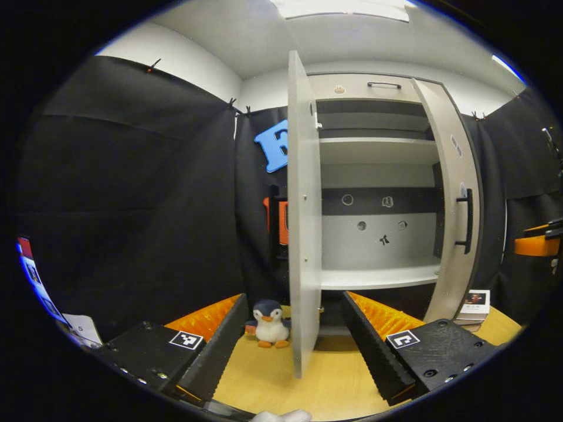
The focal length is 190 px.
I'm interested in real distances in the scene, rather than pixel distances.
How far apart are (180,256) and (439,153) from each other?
100.6 centimetres

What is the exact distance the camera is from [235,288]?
996 millimetres

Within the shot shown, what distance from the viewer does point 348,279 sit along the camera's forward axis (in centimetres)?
47.1

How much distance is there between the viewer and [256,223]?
3.553ft

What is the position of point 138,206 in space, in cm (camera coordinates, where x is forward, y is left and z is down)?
(57.7, 56.3, -2.4)

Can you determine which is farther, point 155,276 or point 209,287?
point 209,287

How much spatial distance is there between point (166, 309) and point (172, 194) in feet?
1.924

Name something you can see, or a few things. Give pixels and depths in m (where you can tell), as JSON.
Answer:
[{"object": "penguin toy", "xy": [270, 330], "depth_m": 0.596}, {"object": "pale cabinet", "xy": [377, 275], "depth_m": 0.479}, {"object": "wooden table", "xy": [326, 381]}]

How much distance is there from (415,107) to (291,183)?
21.17 inches

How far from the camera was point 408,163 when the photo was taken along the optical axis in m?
0.590

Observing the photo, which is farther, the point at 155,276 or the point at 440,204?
the point at 155,276

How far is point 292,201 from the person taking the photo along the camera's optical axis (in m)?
0.226

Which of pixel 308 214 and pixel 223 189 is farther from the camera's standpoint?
pixel 223 189

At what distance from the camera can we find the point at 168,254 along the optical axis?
0.684 metres

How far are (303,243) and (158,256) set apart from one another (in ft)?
2.285

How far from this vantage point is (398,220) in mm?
619

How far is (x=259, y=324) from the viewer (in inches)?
23.86

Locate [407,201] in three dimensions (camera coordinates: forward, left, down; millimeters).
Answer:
(606, -487, -45)
